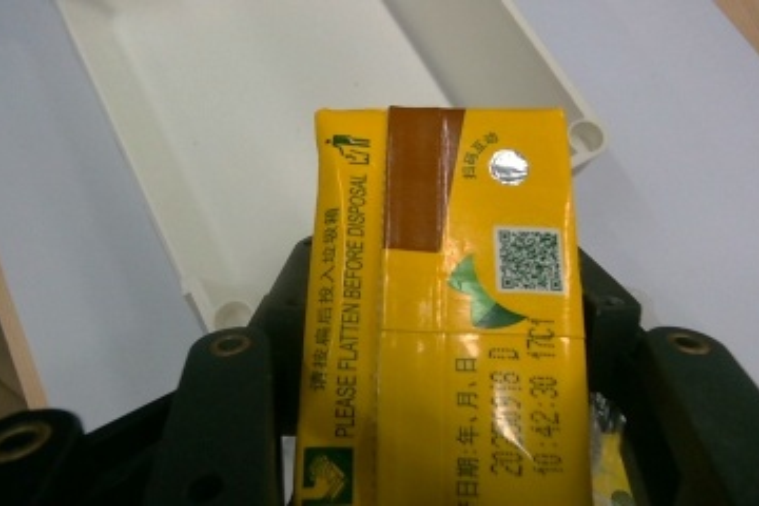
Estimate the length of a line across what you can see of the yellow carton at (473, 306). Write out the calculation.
Actual size ≈ 4.4 cm
Edge pixels: (308, 306), (580, 306)
Size in pixels = 580 - 308 = 272 px
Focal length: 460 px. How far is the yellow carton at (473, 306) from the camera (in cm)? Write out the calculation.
Distance = focal length × actual size / size in pixels = 460 × 4.4 / 272 = 7.4 cm
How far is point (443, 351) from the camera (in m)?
0.07
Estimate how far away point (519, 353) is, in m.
0.07
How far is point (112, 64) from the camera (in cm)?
28.2
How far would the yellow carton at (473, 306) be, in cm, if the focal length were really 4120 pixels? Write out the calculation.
Distance = focal length × actual size / size in pixels = 4120 × 4.4 / 272 = 66.6 cm
